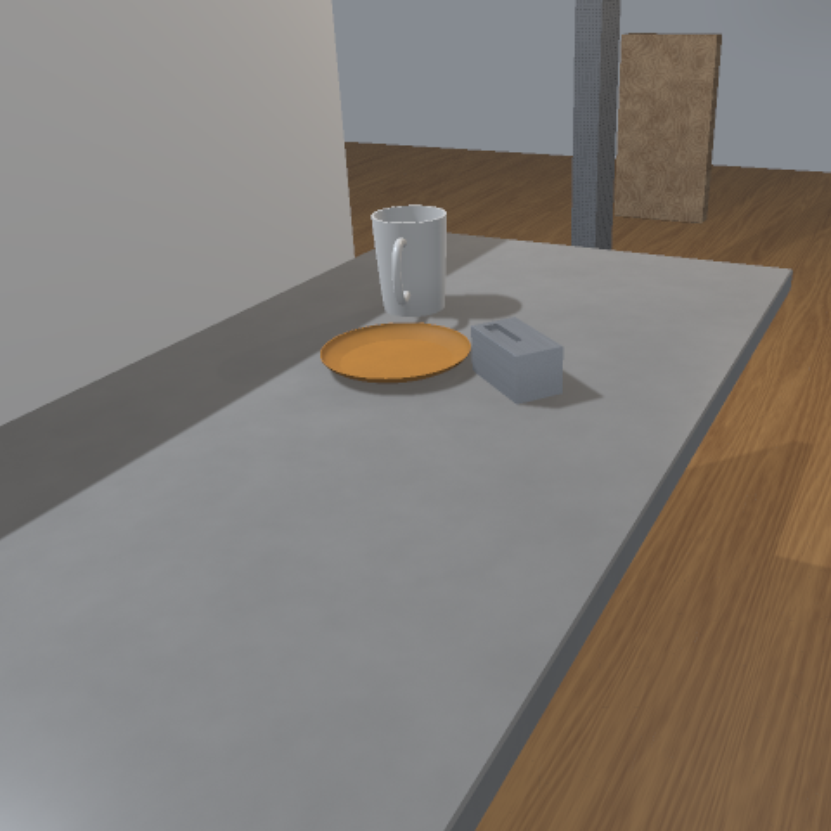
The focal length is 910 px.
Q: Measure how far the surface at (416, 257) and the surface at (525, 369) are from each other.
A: 26.3cm
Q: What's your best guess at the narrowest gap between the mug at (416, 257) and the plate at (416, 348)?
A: 3.0cm
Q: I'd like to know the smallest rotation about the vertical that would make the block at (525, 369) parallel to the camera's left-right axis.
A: 67°
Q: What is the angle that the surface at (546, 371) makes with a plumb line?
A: 0°
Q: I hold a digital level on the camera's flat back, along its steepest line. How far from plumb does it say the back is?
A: 26°
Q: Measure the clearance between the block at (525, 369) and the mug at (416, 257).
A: 13.9cm
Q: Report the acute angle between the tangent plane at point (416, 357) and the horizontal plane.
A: 0°
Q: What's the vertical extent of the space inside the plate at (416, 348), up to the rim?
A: 1.2cm
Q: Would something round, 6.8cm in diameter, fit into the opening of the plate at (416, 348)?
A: Yes
